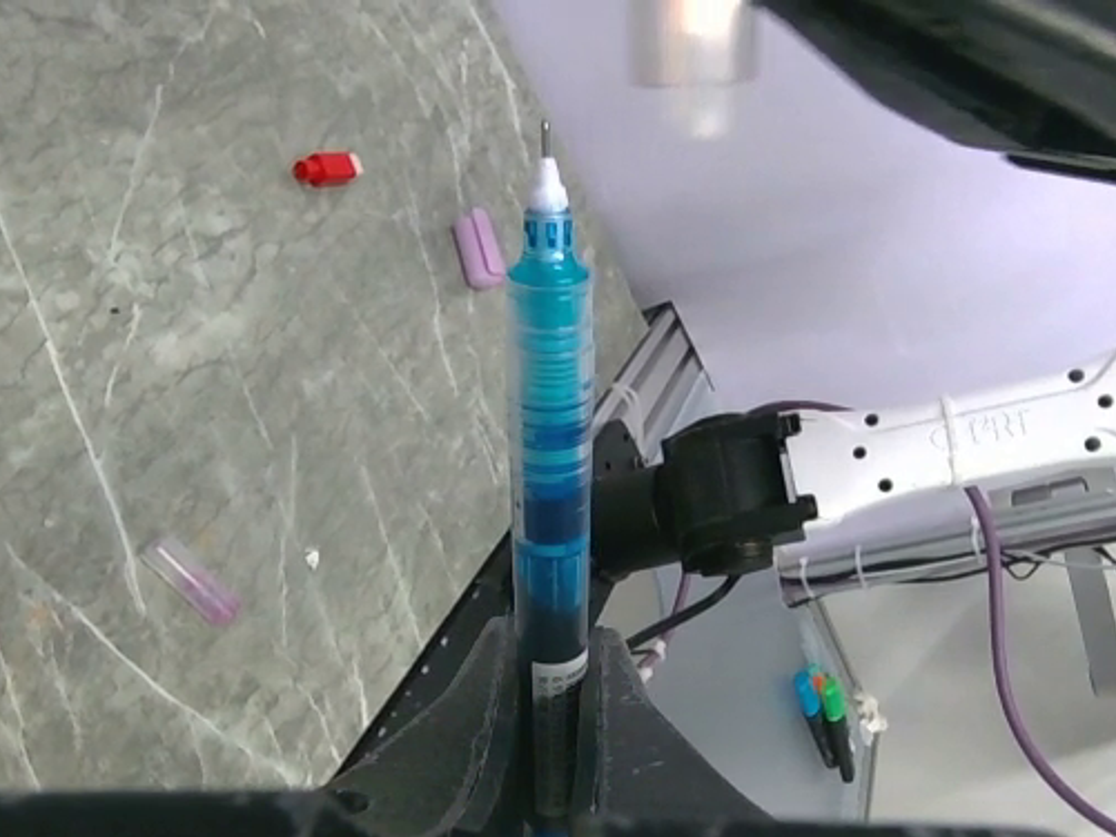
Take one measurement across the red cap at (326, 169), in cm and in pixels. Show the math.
Actual size: about 3.4 cm
Opposite edges: (292, 169), (359, 169)
Size in pixels = 359 - 292 = 67 px
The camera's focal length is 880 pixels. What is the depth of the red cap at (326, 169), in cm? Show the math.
Distance from the camera = focal length * actual size / size in pixels = 880 * 3.4 / 67 = 44.7 cm
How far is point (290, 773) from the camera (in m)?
0.348
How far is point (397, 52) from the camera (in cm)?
51.2
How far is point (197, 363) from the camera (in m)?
0.350
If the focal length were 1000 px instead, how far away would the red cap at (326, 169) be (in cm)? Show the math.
Distance from the camera = focal length * actual size / size in pixels = 1000 * 3.4 / 67 = 50.7 cm
